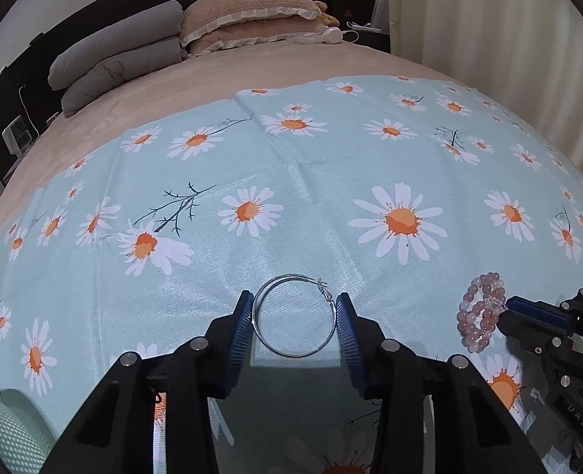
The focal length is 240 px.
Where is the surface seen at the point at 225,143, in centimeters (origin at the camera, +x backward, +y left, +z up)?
(-21.7, 6.4, 9.0)

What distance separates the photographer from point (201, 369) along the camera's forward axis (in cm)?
6.5

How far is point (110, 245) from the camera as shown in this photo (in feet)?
0.48

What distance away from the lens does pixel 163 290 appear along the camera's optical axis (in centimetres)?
12.4

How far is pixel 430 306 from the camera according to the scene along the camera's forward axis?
116mm

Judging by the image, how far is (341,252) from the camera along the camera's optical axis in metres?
0.14

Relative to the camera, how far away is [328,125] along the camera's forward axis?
0.23m

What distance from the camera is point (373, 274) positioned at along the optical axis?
130 millimetres

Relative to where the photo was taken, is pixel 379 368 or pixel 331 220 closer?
pixel 379 368

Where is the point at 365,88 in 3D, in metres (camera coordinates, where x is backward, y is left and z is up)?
(-0.324, -0.117, 0.237)

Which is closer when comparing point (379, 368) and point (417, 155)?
point (379, 368)

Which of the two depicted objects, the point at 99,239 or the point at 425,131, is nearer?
the point at 99,239

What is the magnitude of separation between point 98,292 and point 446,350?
0.21m

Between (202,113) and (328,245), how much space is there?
258 millimetres

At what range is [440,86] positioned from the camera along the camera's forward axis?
0.39m

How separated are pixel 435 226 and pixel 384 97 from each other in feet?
0.83

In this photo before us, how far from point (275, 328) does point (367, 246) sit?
0.07 meters
